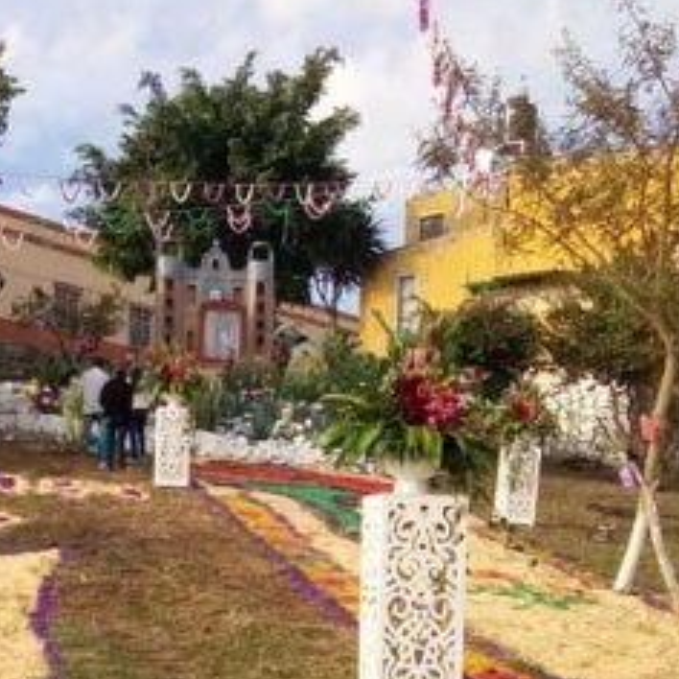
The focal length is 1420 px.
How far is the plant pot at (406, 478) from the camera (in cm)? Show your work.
Edges: (384, 469), (436, 471)
True size ≈ 27.1 cm
Size in pixels = √((436 − 384)² + (471 − 469)²) = 52 px
Distance from the camera = focal length × true size / size in pixels = 1420 × 27.1 / 52 = 740.0 cm
